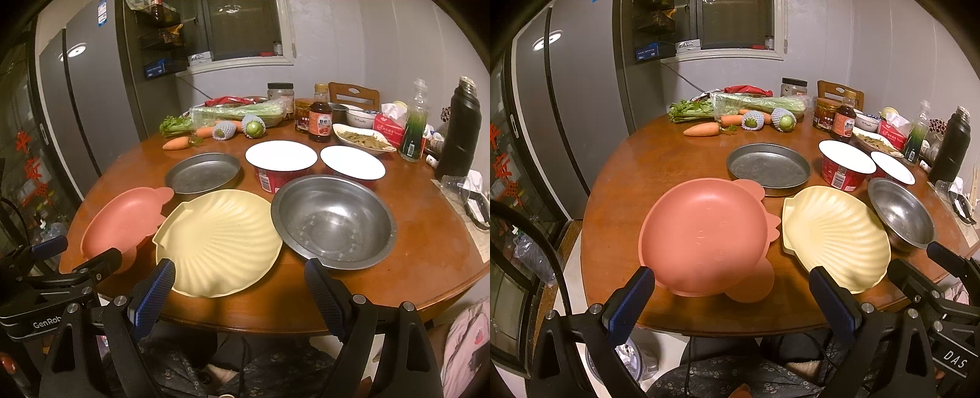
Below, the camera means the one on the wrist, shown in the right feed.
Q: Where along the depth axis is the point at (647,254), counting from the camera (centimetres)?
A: 16.9 cm
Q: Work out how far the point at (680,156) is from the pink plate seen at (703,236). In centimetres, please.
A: 21.1 cm
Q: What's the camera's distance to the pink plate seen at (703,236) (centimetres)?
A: 20.7 cm
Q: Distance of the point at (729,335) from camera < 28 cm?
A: yes
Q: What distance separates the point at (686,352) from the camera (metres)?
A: 0.314 m
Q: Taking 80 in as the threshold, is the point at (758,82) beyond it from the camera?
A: no
